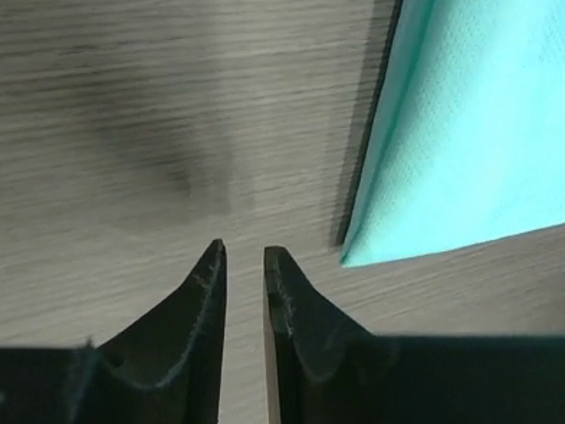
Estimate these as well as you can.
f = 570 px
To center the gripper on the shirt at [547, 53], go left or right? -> right
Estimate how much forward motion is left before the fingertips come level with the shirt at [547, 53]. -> about 1.8 inches
